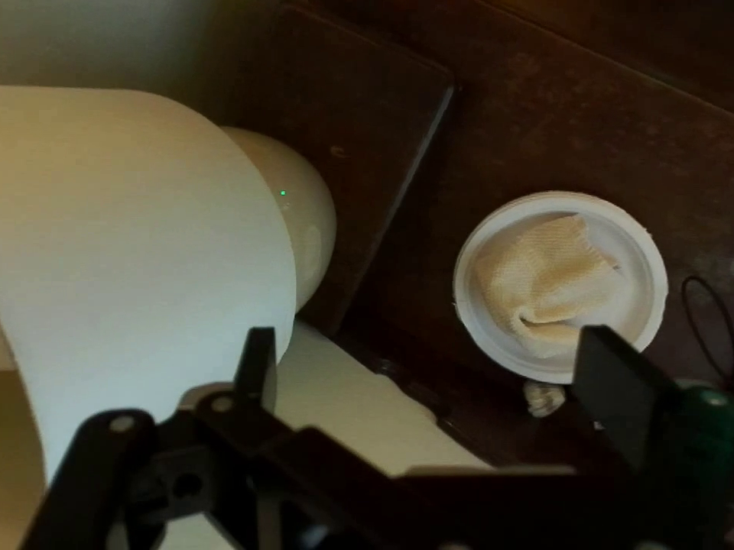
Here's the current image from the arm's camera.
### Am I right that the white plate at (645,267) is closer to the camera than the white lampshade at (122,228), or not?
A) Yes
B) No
B)

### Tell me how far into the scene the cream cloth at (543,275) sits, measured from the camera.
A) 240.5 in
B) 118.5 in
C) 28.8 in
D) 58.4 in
C)

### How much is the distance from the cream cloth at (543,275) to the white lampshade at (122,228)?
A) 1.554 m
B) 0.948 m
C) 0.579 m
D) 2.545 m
C)

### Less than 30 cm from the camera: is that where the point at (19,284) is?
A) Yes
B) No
A)

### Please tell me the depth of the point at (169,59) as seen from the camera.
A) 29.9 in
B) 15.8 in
A)

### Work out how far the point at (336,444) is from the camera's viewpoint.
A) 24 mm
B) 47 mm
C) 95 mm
C)

